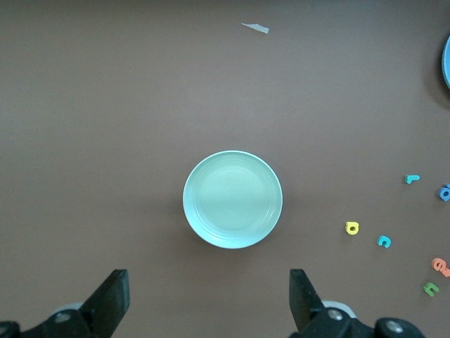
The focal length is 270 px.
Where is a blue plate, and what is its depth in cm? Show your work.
Location: (232, 193)
Edge pixels: (198, 164), (267, 234)
Apparent span = sqrt((267 - 198)^2 + (234 - 164)^2) = 98 px
True span: about 19.6 cm
Depth = focal length * true span / apparent span = 270 * 19.6 / 98 = 54.0 cm
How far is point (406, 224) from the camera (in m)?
0.567
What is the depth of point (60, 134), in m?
0.556
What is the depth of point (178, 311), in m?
0.590
